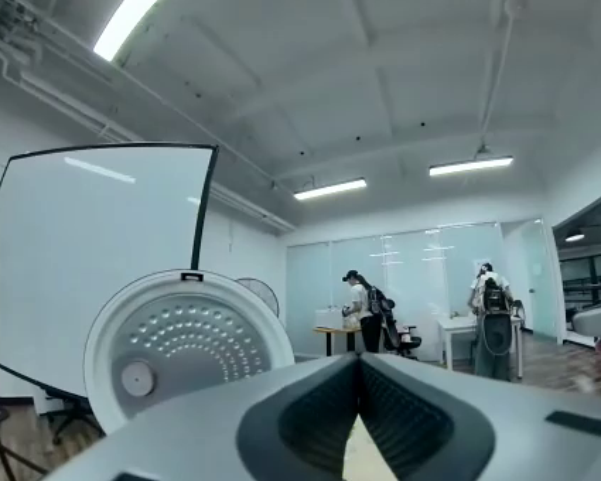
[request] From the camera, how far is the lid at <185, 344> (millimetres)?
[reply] 245mm
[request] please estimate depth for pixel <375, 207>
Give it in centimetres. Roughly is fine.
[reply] 406cm
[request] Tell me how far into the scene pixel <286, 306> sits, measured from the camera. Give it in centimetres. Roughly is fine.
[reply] 454cm
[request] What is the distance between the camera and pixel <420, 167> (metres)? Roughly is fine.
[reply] 3.59m
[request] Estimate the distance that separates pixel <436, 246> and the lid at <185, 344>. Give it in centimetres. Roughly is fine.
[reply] 395cm
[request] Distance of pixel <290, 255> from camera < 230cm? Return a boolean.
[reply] False
